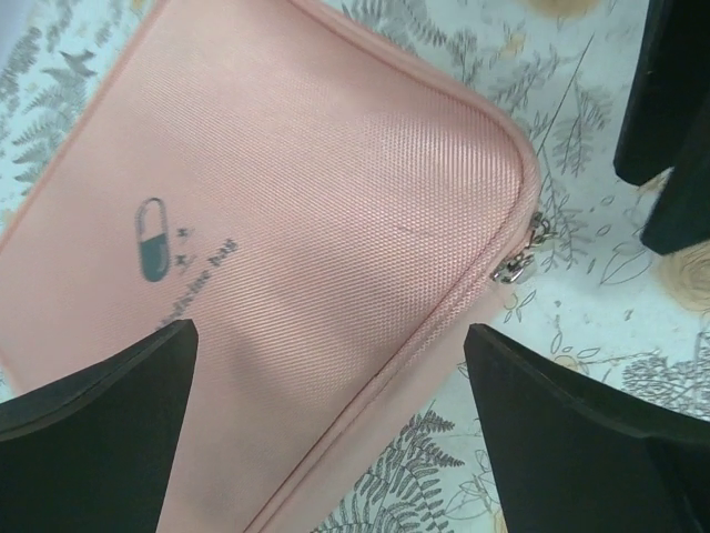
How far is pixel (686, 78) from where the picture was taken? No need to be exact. About 14 centimeters.
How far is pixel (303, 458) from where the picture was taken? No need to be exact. About 18 centimeters.
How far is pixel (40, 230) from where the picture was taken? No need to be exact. About 25 centimeters.
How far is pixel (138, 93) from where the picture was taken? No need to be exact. About 23 centimeters.
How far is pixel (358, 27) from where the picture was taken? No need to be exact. About 20 centimeters.
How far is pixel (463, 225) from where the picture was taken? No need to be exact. About 17 centimeters.
